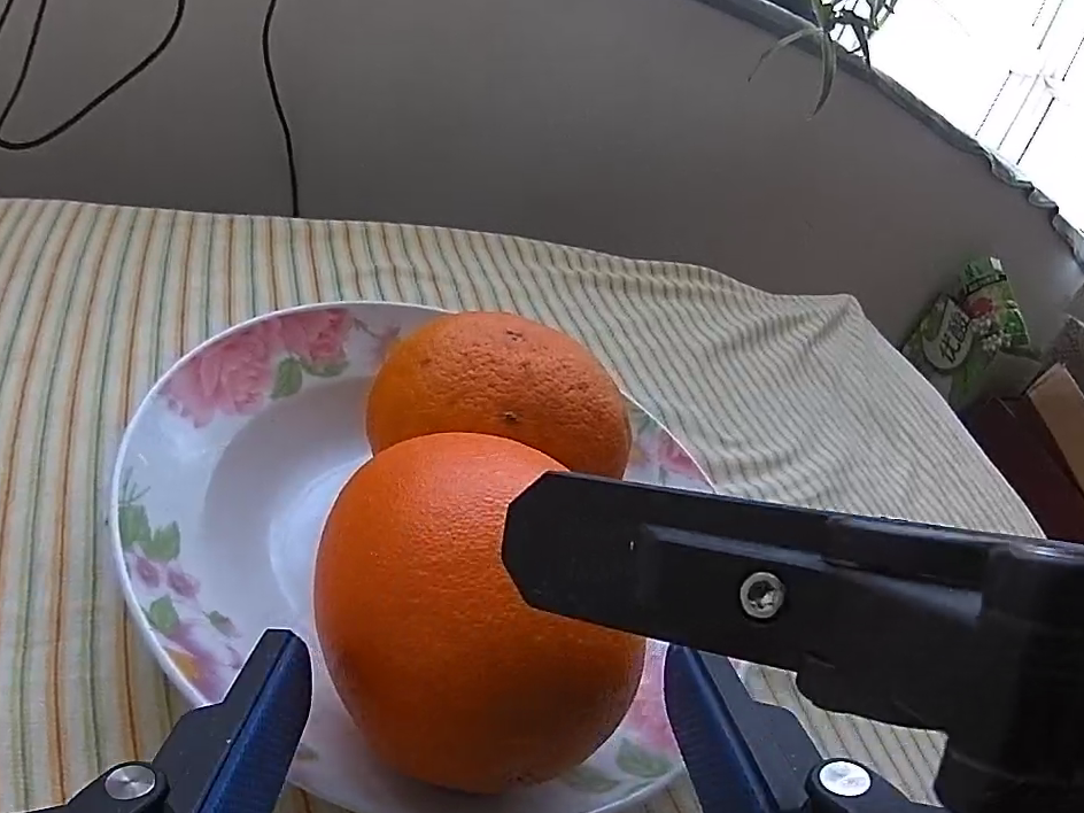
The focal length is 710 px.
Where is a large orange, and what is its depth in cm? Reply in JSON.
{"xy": [469, 688], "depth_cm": 10.5}
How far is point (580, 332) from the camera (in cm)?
33.4
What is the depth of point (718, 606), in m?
0.071
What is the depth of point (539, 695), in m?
0.106
